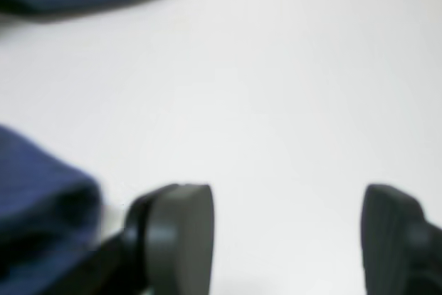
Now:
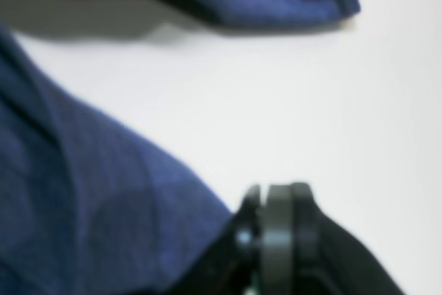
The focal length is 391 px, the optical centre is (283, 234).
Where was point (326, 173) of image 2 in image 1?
[180, 125]
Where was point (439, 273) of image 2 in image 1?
[326, 194]
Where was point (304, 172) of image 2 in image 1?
[157, 128]
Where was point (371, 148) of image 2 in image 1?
[223, 93]
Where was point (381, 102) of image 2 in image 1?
[224, 50]
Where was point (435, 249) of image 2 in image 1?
[316, 172]
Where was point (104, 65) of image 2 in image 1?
out of view
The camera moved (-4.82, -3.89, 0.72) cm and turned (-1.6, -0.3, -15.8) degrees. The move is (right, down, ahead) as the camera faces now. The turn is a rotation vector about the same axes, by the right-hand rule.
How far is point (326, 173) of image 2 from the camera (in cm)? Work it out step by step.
Same point in image 1: (180, 125)
Lens distortion: small
With the camera's turn undone = (180, 125) rotated by (1.6, 0.3, 15.8) degrees = (217, 89)
Shift in x = 217 − 326 = -109 px
Pixels from centre = 217 − 283 = -66 px
Depth = (focal length × move right − pixels from centre × move ahead) ÷ shift = (391 × (-4.82) − (-66) × 0.72) ÷ (-109) = (-1884.62 − (-47.52)) ÷ (-109) = -1837.1 ÷ (-109) = 16.9 cm
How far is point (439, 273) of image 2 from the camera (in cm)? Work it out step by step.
Same point in image 1: (326, 194)
Lens distortion: small
With the camera's turn undone = (326, 194) rotated by (1.6, 0.3, 15.8) degrees = (339, 197)
Shift in x = 339 − 439 = -100 px
Pixels from centre = 339 − 283 = 56 px
Depth = (focal length × move right − pixels from centre × move ahead) ÷ shift = (391 × (-4.82) − 56 × 0.72) ÷ (-100) = (-1884.62 − 40.32) ÷ (-100) = -1924.94 ÷ (-100) = 19.2 cm
